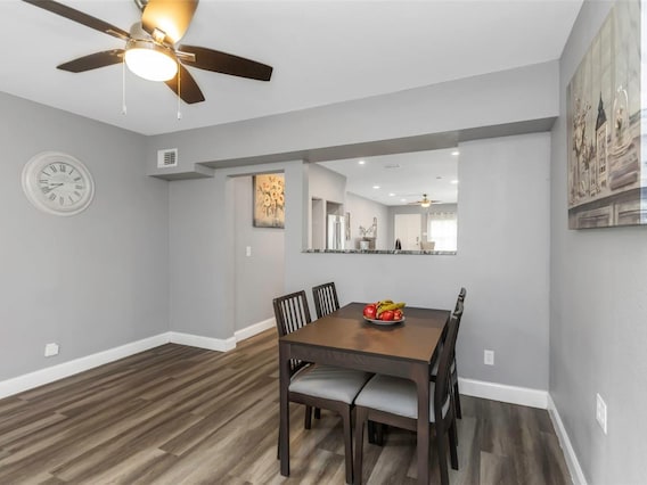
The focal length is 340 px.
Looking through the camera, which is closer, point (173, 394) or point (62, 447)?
point (62, 447)

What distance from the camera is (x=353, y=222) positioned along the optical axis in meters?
8.36

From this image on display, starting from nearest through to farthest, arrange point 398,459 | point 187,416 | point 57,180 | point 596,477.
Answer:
1. point 596,477
2. point 398,459
3. point 187,416
4. point 57,180

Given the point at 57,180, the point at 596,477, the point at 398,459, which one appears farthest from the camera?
the point at 57,180

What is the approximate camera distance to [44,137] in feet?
10.2

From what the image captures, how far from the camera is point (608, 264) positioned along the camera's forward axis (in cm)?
137

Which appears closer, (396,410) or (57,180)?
(396,410)

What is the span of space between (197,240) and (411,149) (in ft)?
8.85

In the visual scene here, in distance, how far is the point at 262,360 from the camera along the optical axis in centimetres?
370

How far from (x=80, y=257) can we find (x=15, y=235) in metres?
0.57

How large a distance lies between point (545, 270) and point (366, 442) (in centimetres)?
181

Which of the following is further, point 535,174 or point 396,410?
point 535,174

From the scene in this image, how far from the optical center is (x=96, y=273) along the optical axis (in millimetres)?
3556

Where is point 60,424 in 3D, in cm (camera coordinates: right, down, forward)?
(-187, 129, 245)

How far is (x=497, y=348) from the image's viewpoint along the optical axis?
273cm

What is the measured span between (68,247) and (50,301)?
1.69ft

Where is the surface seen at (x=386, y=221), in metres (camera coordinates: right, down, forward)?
(2.04, -0.68, 10.93)

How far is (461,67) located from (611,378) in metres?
2.09

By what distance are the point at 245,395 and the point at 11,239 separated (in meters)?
2.37

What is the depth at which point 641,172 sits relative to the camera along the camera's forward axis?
3.33ft

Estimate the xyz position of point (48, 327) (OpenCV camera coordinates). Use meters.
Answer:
(-2.52, 0.78, 3.15)

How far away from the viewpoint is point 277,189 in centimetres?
508

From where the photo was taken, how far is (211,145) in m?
3.66
